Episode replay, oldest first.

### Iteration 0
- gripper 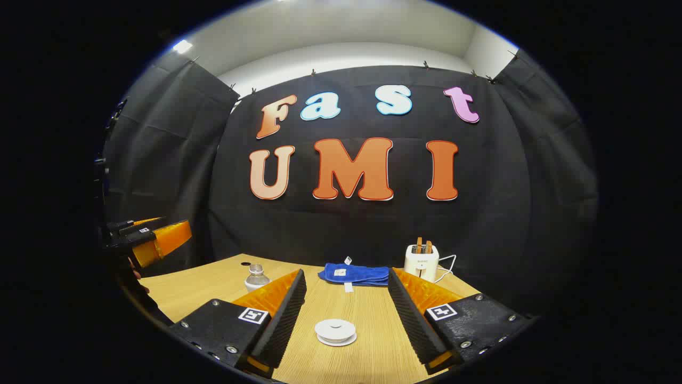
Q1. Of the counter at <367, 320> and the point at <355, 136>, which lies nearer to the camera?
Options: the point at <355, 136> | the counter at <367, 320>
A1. the counter at <367, 320>

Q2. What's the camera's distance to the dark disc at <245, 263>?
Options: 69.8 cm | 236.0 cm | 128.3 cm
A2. 69.8 cm


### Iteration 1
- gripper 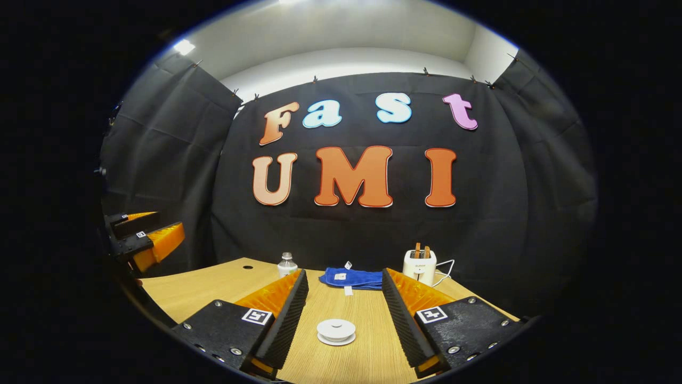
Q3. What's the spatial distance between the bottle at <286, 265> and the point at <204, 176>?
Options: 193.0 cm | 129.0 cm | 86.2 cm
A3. 86.2 cm

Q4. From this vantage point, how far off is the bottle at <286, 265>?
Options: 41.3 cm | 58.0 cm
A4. 41.3 cm

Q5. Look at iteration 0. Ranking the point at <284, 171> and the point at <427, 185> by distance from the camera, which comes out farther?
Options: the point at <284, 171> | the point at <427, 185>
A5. the point at <284, 171>

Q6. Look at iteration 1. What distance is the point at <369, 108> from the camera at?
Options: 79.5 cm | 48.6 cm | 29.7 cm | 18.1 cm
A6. 79.5 cm

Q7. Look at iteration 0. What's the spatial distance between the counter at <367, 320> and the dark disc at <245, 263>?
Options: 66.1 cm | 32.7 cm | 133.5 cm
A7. 66.1 cm

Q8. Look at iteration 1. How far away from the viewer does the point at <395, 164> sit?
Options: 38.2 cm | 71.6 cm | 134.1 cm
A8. 71.6 cm

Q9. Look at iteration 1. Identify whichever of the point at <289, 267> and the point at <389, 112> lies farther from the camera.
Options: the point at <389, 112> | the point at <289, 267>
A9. the point at <389, 112>

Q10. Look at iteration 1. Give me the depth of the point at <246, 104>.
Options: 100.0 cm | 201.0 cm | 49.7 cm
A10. 100.0 cm

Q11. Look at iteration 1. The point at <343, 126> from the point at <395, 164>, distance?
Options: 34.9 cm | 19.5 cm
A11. 34.9 cm

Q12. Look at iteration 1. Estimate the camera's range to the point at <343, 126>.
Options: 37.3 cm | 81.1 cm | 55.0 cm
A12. 81.1 cm

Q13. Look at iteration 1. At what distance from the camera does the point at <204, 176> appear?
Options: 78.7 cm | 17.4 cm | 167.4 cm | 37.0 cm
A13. 78.7 cm

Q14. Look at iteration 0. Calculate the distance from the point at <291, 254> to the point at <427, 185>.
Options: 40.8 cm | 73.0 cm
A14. 73.0 cm

